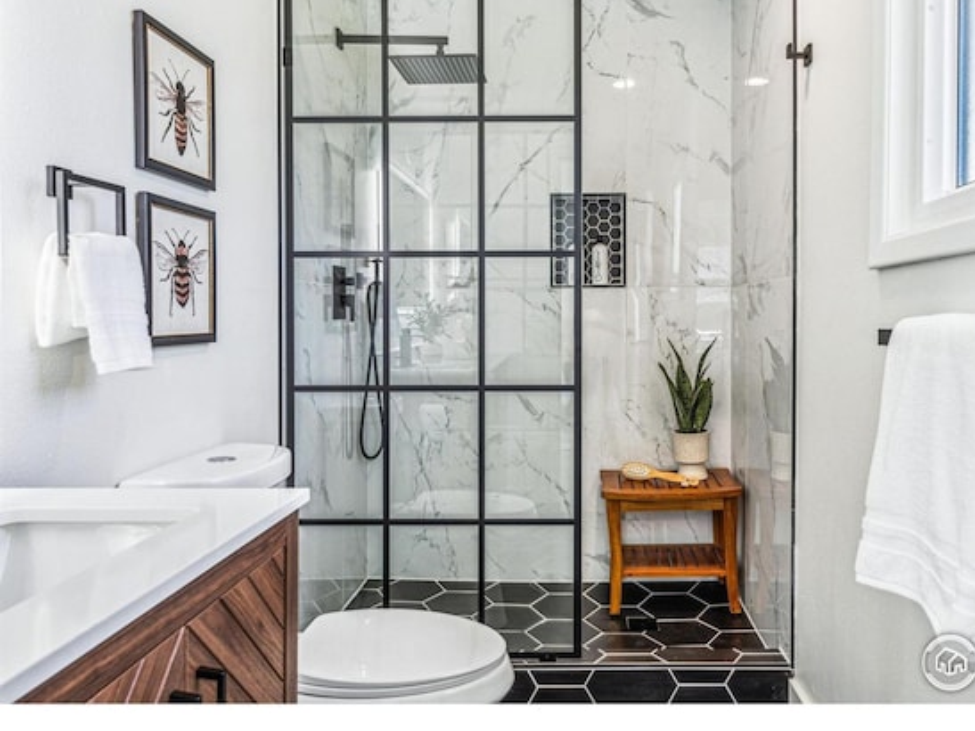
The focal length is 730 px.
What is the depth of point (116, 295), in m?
1.122
